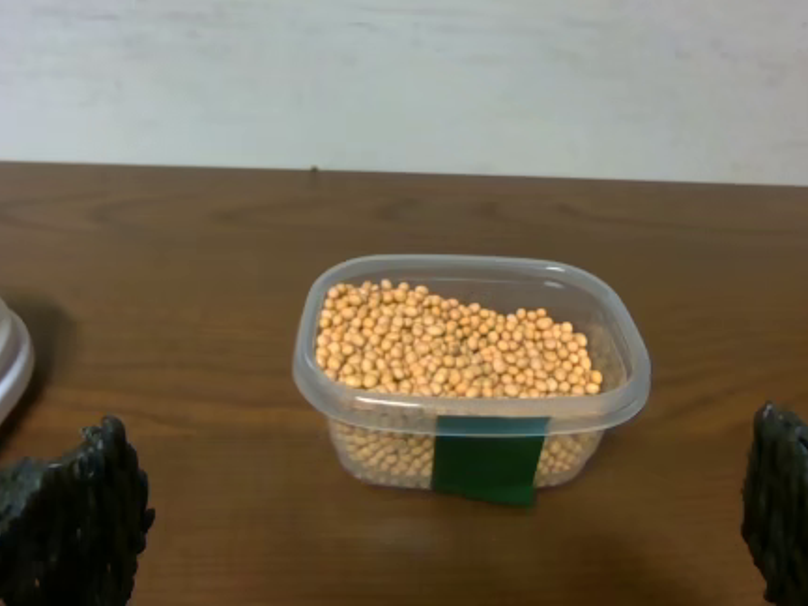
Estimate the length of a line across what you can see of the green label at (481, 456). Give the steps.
Real size ~ 4.6 cm
Edges: (434, 452), (537, 462)
Apparent size = sqrt((537 - 434)**2 + (462 - 452)**2) = 103 px
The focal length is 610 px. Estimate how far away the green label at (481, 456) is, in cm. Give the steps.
Depth = focal length * real size / apparent size = 610 * 4.6 / 103 = 27.2 cm
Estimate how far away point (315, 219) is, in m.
0.522
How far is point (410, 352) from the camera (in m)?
0.285
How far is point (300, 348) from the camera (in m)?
0.261
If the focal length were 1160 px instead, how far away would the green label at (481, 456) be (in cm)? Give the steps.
Depth = focal length * real size / apparent size = 1160 * 4.6 / 103 = 51.8 cm
